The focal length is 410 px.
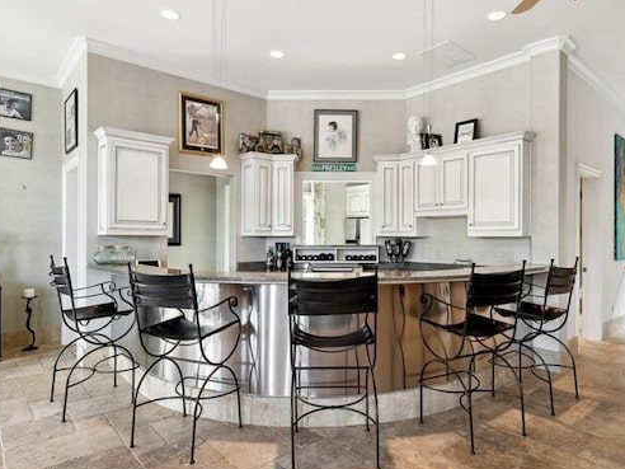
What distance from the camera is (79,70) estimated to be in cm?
433

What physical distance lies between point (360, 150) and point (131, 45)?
2.96m

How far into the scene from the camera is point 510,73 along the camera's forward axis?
170 inches

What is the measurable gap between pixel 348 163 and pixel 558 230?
8.98 ft

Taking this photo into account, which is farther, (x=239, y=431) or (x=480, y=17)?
(x=480, y=17)

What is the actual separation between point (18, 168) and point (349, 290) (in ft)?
15.2

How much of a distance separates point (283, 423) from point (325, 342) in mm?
800

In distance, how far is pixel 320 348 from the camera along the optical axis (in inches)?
95.4

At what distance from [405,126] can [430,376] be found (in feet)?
11.9

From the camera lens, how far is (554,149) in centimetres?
389

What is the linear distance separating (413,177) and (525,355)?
2.40m

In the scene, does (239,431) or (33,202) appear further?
(33,202)

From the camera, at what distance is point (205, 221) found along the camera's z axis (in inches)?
249

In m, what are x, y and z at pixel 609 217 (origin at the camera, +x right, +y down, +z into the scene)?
(3.98, -0.22, 5.24)

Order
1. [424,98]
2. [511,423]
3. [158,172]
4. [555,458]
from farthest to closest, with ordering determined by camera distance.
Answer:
[424,98], [158,172], [511,423], [555,458]

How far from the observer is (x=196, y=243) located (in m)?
6.26

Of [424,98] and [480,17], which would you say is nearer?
[480,17]

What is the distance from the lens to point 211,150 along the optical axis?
5.06 meters

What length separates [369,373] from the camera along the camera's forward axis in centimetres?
276

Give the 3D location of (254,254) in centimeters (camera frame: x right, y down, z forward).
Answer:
(-78, 27, 555)

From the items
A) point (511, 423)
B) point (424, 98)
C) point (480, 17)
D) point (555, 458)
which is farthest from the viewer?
point (424, 98)

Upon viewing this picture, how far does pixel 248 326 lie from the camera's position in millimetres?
2797

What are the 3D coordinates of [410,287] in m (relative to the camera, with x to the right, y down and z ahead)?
(0.69, 0.37, 2.81)
